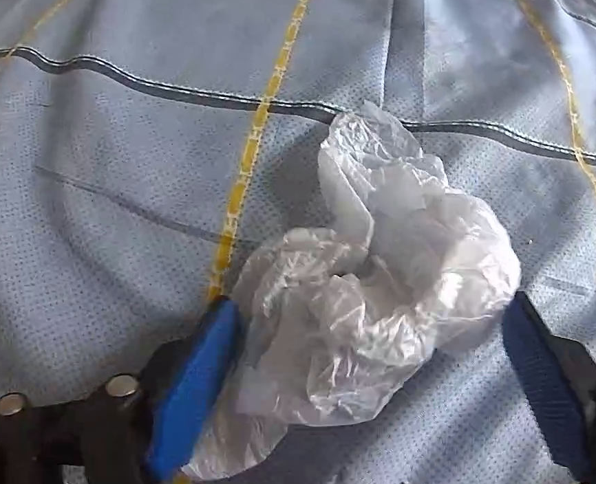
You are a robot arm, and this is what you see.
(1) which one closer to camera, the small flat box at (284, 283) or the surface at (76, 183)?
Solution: Not in this picture
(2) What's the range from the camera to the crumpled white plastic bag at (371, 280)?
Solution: Roughly 0.111 m
